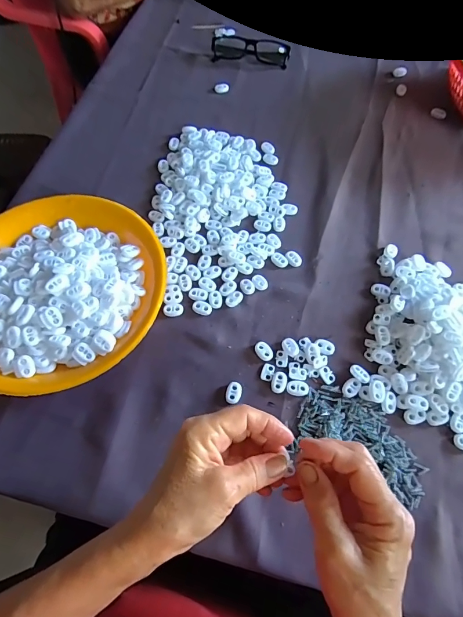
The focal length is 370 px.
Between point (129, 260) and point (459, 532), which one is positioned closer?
point (459, 532)

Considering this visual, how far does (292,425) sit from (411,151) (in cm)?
44.6

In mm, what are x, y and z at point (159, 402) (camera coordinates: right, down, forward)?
(-75, 97, 381)

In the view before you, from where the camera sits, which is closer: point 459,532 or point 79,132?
point 459,532

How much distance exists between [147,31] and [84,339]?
0.637 m

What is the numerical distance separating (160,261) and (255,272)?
0.378 feet

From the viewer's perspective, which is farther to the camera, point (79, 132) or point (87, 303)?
point (79, 132)

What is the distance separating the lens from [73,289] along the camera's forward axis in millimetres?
383

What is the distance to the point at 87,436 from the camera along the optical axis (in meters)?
0.365

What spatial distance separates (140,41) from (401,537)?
2.699 feet

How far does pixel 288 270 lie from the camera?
0.453 meters

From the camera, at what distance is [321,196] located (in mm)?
506

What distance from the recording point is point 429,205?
505mm

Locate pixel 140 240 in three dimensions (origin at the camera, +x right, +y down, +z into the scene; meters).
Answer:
(-0.108, -0.081, 0.436)

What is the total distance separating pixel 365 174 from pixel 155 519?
1.643ft

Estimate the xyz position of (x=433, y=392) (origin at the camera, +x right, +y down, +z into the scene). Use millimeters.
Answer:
(205, 86, 375)

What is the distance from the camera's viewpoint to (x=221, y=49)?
64.2cm

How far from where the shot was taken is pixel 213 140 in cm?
54.5

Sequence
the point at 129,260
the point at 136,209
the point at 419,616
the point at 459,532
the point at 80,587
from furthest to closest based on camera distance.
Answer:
the point at 136,209 → the point at 129,260 → the point at 459,532 → the point at 419,616 → the point at 80,587

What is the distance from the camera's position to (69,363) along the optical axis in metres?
0.375

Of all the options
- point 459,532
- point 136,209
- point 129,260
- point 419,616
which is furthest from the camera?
point 136,209

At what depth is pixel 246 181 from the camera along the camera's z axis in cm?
50.4

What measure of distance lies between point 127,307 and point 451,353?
0.344 meters
